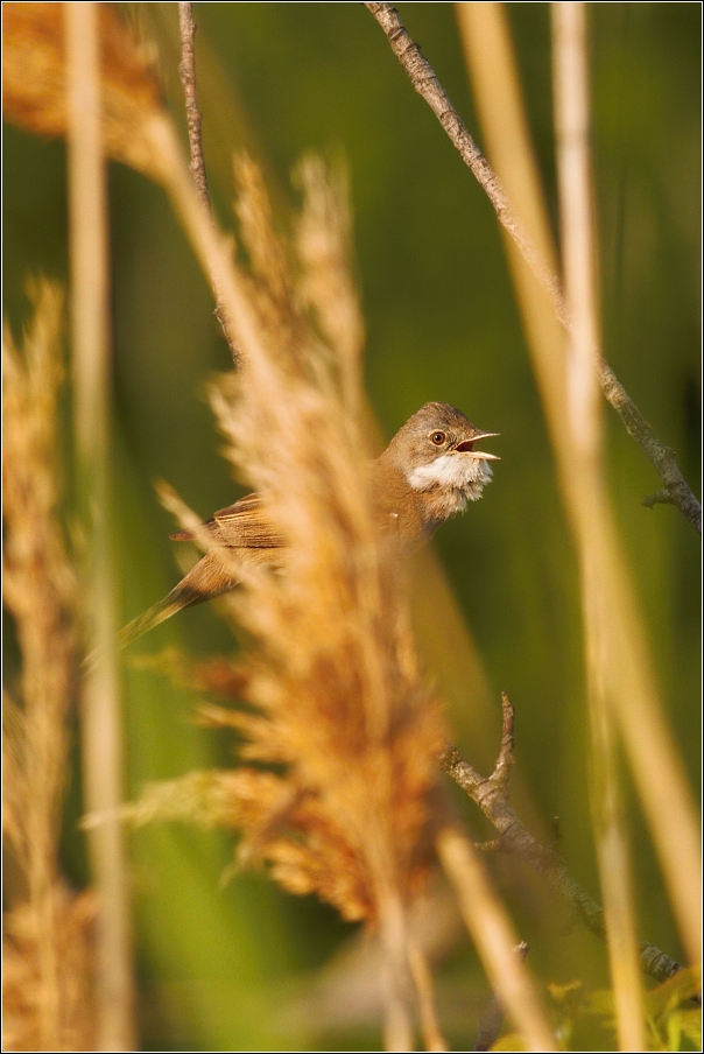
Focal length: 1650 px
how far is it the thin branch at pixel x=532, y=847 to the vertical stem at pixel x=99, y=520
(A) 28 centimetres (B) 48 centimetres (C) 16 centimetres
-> C
